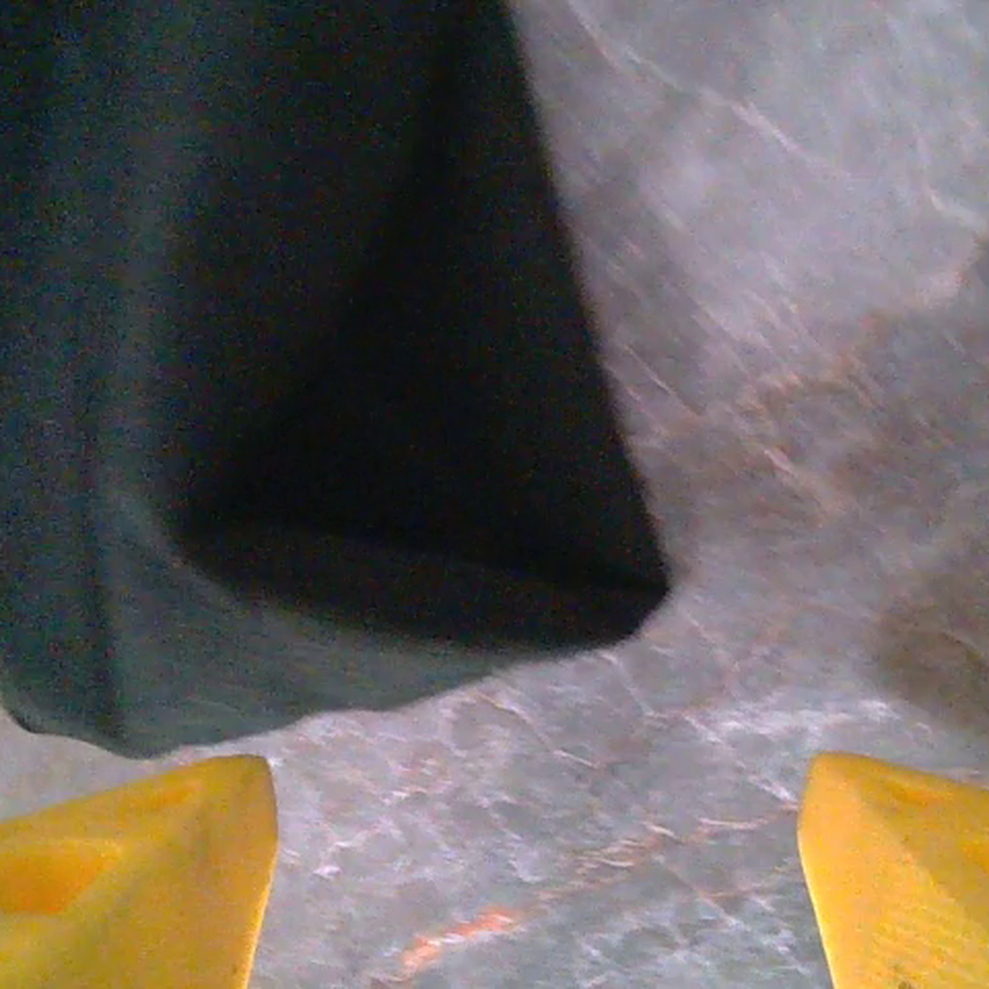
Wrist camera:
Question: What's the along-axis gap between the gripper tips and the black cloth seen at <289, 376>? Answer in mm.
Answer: 47 mm.

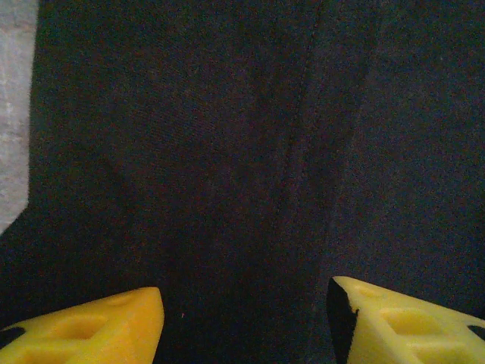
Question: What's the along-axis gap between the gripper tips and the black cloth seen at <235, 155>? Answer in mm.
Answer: 25 mm.

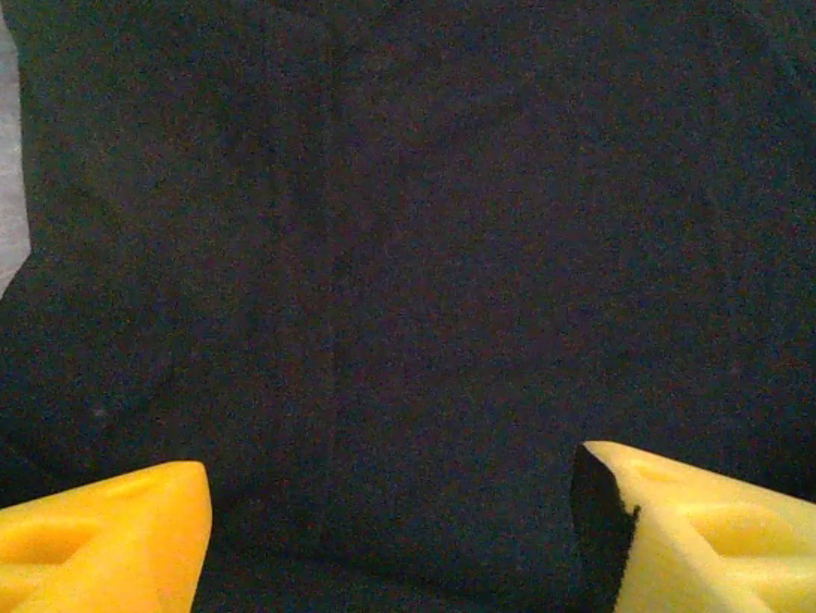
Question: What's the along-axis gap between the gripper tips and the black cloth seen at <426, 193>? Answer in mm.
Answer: 157 mm.

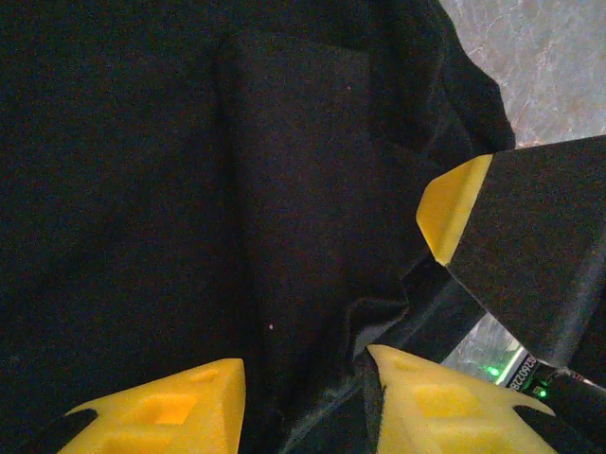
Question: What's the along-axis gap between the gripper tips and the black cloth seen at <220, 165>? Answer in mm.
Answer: 60 mm.

